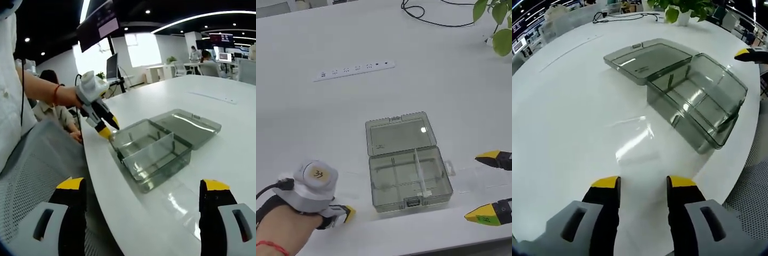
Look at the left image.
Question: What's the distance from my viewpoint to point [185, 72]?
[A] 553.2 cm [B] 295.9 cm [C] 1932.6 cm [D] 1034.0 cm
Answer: B

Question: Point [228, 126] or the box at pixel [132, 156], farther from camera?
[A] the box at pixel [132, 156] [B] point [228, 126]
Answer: B

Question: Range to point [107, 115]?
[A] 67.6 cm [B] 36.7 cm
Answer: B

